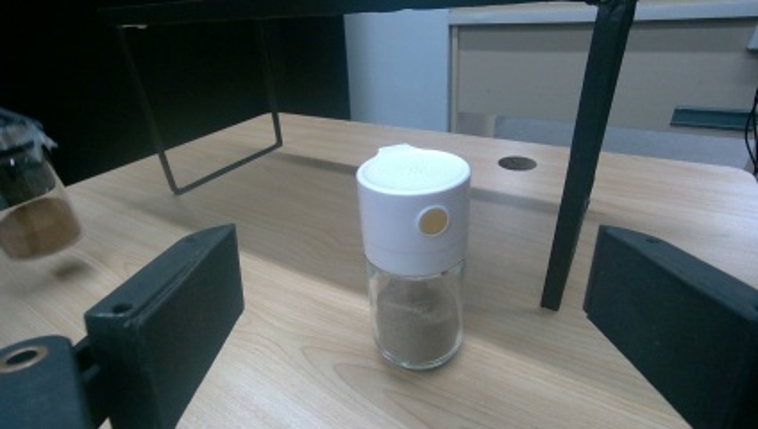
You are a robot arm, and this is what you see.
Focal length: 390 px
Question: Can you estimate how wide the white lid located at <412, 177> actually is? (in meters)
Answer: The white lid located at <412, 177>: about 0.058 meters.

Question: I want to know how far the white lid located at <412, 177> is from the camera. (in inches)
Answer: Somewhere near 8.4 inches.

